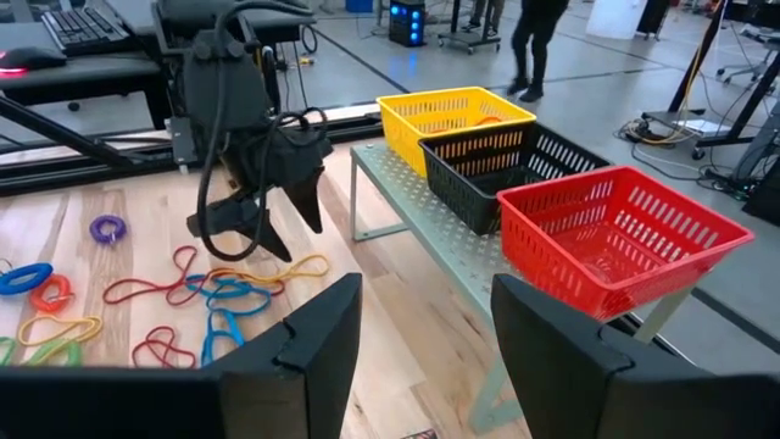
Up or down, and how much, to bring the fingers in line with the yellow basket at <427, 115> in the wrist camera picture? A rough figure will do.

Around 8 mm up, I think.

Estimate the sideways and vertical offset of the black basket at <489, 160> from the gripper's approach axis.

Shift 96 mm right and 32 mm down.

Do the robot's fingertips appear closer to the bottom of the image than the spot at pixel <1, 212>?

Yes.

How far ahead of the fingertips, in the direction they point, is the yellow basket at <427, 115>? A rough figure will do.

421 mm forward.

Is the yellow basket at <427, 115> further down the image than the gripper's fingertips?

No.

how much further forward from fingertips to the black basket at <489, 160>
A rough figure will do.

The black basket at <489, 160> is 336 mm ahead.

